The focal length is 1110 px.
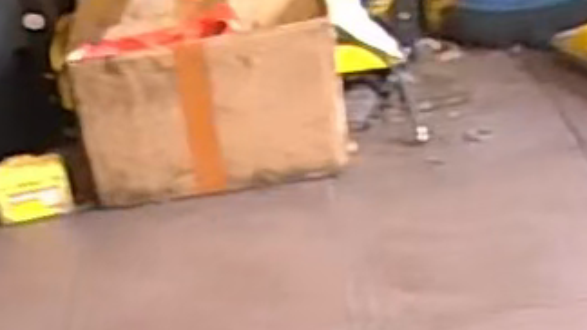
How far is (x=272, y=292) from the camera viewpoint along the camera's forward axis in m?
1.489

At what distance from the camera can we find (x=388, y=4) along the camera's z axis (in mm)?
2017

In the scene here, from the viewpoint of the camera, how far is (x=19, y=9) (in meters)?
1.913

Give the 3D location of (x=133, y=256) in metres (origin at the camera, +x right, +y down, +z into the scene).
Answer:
(-0.230, 0.131, 1.573)

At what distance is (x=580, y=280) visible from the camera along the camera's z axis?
4.744 feet

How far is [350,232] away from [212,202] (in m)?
0.232

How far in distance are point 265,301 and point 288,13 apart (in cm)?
59.8

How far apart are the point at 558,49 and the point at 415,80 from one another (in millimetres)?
283

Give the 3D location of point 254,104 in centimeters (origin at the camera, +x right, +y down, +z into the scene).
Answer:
(-6.0, -9.2, 169.6)

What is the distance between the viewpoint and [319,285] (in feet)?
4.917

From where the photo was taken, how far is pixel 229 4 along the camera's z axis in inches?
72.39

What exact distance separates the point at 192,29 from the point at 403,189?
44.7 centimetres

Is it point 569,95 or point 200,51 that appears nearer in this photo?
point 200,51

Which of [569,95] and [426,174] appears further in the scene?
[569,95]

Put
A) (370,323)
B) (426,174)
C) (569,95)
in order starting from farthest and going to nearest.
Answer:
(569,95)
(426,174)
(370,323)

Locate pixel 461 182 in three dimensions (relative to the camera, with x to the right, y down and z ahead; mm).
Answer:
(260, 27, 1755)

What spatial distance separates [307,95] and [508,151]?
0.348 meters

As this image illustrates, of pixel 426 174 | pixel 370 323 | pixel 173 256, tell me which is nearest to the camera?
pixel 370 323

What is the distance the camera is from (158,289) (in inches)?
58.55

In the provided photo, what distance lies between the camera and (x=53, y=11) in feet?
6.416

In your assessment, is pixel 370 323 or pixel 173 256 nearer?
pixel 370 323

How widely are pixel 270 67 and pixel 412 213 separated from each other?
0.999 feet

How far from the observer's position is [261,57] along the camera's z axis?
1.676m
